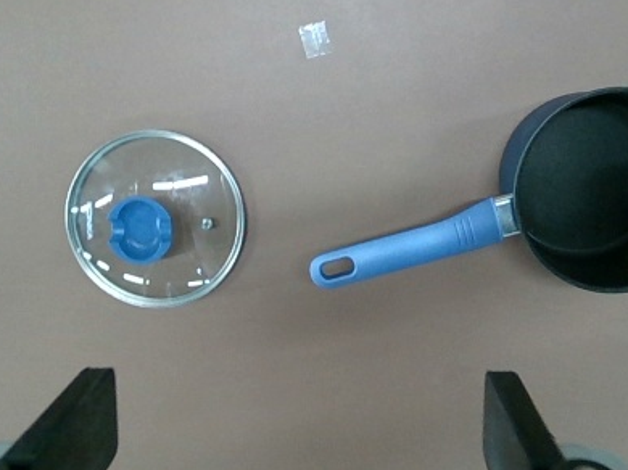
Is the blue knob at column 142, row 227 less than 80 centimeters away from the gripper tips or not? Yes
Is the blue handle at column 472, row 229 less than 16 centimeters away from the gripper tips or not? No
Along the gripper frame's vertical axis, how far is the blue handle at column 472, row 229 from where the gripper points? 3.4 centimeters down
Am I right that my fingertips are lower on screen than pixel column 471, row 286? Yes
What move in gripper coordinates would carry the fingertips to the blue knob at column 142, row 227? 16.8 centimeters left / 4.3 centimeters down / 38.4 centimeters forward
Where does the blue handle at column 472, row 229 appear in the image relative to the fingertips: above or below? Above
